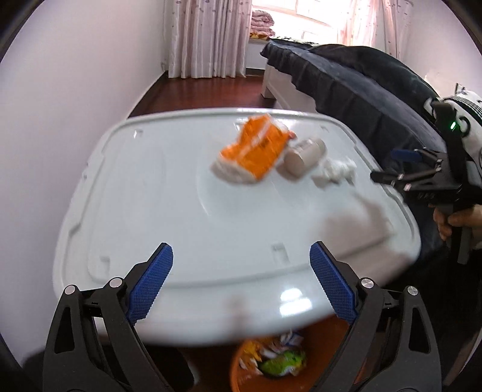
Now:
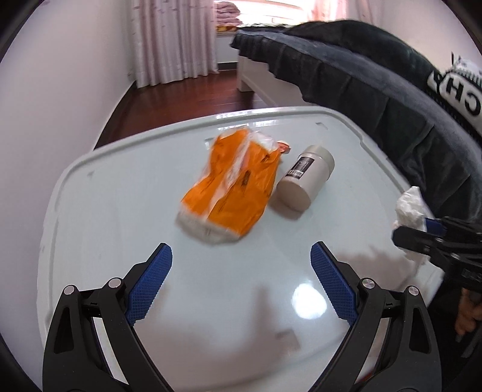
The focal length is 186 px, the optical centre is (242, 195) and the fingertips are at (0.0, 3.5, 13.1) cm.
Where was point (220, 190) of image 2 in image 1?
[247, 147]
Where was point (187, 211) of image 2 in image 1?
[222, 158]
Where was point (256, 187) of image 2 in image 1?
[271, 150]
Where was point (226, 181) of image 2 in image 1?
[252, 143]
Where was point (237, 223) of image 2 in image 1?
[255, 170]
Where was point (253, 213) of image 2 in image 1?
[267, 165]
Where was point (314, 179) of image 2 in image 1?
[309, 155]
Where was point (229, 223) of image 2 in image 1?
[251, 168]
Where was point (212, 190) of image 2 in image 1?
[241, 148]
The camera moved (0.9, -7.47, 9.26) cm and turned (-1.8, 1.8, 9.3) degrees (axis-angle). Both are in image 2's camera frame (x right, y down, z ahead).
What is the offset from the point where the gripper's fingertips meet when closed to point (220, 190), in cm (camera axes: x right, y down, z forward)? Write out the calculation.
Match in image 1: (247, 147)
Lens distortion: small
Without the rotation = (247, 147) rotated by (1.8, -1.8, -9.3) degrees = (233, 141)
Parallax in y = 141 - 190 = -49 px
Pixels from centre = 141 - 195 = -54 px
Depth = (focal length × move down - pixels from centre × move ahead) / parallax = (186 × (-7.47) - (-54) × 9.26) / (-49) = (-1389.42 - (-500.04)) / (-49) = -889.38 / (-49) = 18.2 cm
Right of the camera = (x - centre x) × depth / focal length = (220 - 242) × 18.2 / 186 = -2.2 cm
Down from the camera = (y - centre y) × depth / focal length = (190 - 195) × 18.2 / 186 = -0.5 cm
Offset = (right, down, depth) - fingertips = (-2.2, -0.5, 18.2) - (0.0, 3.5, 13.1) = (-2.2, -4.0, 5.1) cm
Between the fingers? no
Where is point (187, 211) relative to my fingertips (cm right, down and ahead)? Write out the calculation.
Match in image 1: (222, 158)
Lens distortion: small
Without the rotation = (222, 158) rotated by (1.8, -1.8, -9.3) degrees = (210, 156)
Parallax in y = 156 - 211 = -55 px
Pixels from centre = 156 - 195 = -39 px
Depth = (focal length × move down - pixels from centre × move ahead) / parallax = (186 × (-7.47) - (-39) × 9.26) / (-55) = (-1389.42 - (-361.14)) / (-55) = -1028.28 / (-55) = 18.7 cm
Right of the camera ≈ -5.7 cm
Down from the camera ≈ 1.6 cm
Offset = (right, down, depth) - fingertips = (-5.7, 1.6, 18.7) - (0.0, 3.5, 13.1) = (-5.7, -1.9, 5.6) cm
Between the fingers? no
